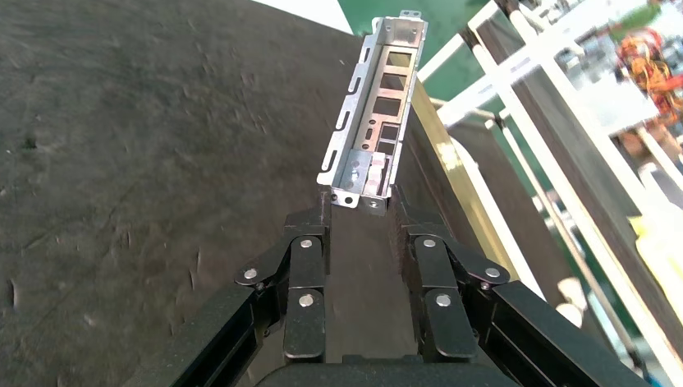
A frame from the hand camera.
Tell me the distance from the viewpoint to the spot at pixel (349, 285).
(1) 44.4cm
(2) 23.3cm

2

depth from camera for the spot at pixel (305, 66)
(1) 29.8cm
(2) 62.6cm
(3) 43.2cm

1

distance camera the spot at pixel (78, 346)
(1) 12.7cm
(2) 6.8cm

1

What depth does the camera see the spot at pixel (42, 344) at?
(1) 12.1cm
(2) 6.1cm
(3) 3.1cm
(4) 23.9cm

1

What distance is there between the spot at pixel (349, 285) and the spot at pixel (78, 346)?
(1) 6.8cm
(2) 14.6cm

2

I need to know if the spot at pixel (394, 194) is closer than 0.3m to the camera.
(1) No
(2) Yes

2

